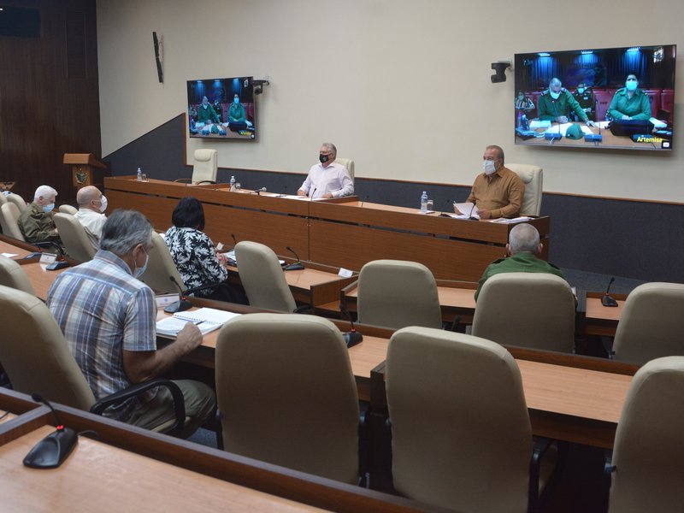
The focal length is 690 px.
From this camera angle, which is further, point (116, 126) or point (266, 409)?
point (116, 126)

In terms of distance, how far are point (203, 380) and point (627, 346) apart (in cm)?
199

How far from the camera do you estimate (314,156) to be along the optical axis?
9.84 meters

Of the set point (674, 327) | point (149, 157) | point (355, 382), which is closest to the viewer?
point (355, 382)

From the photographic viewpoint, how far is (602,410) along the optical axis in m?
2.16

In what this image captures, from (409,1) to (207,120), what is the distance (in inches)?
163

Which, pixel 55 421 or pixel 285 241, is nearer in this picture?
pixel 55 421

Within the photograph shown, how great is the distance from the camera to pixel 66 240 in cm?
551

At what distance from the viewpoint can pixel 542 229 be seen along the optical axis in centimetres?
574

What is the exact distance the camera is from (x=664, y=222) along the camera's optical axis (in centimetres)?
674

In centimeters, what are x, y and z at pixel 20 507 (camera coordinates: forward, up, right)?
(146, -53, -68)

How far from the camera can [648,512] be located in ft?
6.19

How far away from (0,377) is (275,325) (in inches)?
68.6

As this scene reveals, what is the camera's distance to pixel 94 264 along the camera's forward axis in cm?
254

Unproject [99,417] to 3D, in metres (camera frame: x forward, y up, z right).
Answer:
(1.83, -0.43, -0.64)

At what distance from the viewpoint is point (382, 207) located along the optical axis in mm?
6562

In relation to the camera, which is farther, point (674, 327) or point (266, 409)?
point (674, 327)

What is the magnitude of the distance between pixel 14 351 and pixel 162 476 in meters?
1.12

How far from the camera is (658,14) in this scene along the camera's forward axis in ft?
21.4

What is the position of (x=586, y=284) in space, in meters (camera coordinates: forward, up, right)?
(6.82, -0.27, 2.42)

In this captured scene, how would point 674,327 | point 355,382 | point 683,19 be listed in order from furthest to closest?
point 683,19 → point 674,327 → point 355,382

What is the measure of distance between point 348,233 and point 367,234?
0.23 meters

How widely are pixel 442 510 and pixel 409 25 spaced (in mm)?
7879
